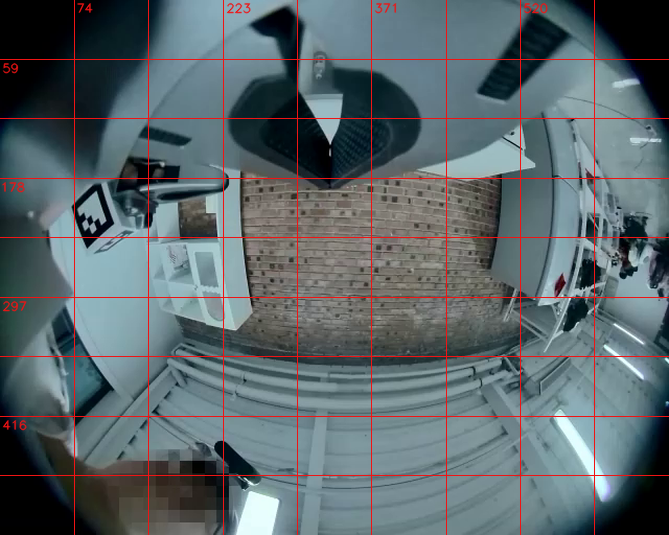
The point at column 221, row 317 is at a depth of 996 millimetres.
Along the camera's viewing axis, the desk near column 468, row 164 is 651 millimetres out.
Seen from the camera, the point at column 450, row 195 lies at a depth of 999 millimetres.
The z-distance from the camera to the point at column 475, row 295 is 1231 millimetres.
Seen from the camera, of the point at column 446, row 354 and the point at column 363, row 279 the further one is the point at column 446, row 354.
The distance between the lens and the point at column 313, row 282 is 1229 millimetres.
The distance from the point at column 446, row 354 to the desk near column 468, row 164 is 1867 millimetres.
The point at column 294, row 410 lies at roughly 1092 millimetres from the camera.
